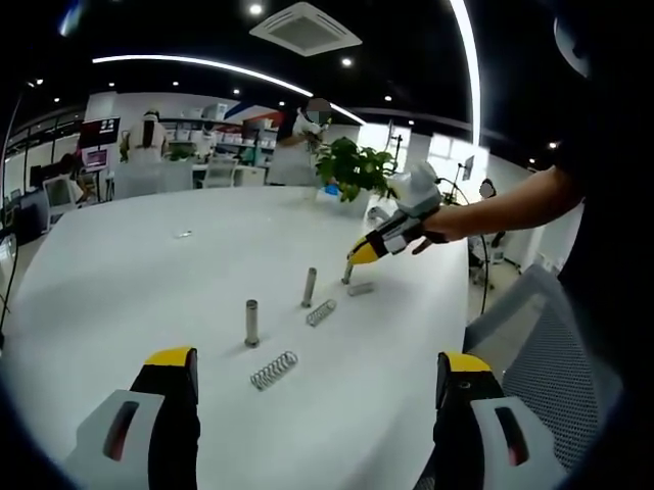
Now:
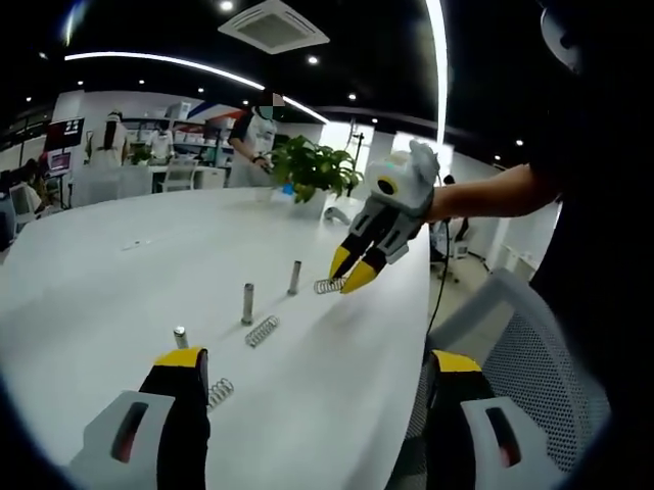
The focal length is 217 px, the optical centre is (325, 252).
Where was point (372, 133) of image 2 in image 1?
[409, 135]
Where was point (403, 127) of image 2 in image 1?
[439, 129]
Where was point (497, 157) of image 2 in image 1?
[531, 160]
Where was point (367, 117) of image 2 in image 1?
[403, 119]
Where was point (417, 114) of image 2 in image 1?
[452, 116]
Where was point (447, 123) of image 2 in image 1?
[481, 125]
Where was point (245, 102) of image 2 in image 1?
[282, 103]
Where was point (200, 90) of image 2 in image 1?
[236, 91]
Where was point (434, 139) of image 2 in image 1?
[470, 141]
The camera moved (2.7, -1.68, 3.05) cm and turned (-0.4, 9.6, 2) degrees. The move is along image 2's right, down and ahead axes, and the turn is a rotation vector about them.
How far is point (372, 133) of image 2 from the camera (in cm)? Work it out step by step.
In image 1: (409, 135)
Lens distortion: too large to triangulate
Depth by eye ≈ 485.2 cm
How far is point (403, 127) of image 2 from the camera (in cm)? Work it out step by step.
In image 1: (439, 129)
Lens distortion: too large to triangulate
Depth by eye ≈ 450.7 cm
